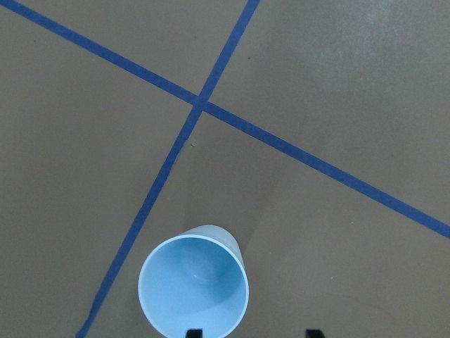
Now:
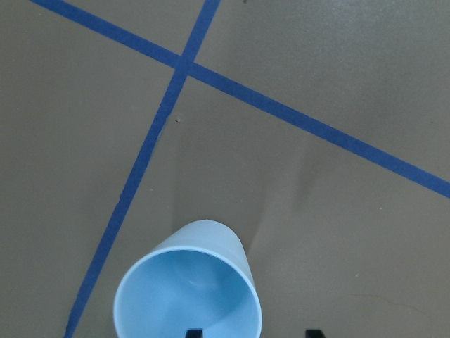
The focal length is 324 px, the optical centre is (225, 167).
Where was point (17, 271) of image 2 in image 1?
[55, 260]
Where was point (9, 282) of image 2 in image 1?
[47, 270]
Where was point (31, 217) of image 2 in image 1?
[70, 216]
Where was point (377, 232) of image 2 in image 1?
[349, 242]
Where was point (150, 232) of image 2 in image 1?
[165, 233]
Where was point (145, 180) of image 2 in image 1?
[164, 191]
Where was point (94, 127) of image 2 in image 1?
[127, 147]
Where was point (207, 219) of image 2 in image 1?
[211, 224]
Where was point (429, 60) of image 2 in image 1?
[389, 107]
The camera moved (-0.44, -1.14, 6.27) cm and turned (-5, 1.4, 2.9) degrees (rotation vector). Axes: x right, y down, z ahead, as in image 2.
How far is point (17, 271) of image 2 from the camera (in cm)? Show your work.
Same point in image 1: (55, 260)
Lens distortion: small
Without the rotation = (55, 260) rotated by (5, -1.4, -2.9) degrees = (53, 240)
Parallax in x = 53 − 17 = 36 px
Pixels from centre = 53 − 225 = -172 px
Depth = (focal length × move right − pixels from centre × move ahead) ÷ parallax = (324 × (-0.44) − (-172) × 6.27) ÷ 36 = (-142.56 − (-1078.44)) ÷ 36 = 935.88 ÷ 36 = 26.0 cm
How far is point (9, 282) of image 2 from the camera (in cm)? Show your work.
Same point in image 1: (47, 270)
Lens distortion: small
Without the rotation = (47, 270) rotated by (5, -1.4, -2.9) degrees = (46, 250)
Parallax in x = 46 − 9 = 37 px
Pixels from centre = 46 − 225 = -179 px
Depth = (focal length × move right − pixels from centre × move ahead) ÷ parallax = (324 × (-0.44) − (-179) × 6.27) ÷ 37 = (-142.56 − (-1122.33)) ÷ 37 = 979.77 ÷ 37 = 26.5 cm
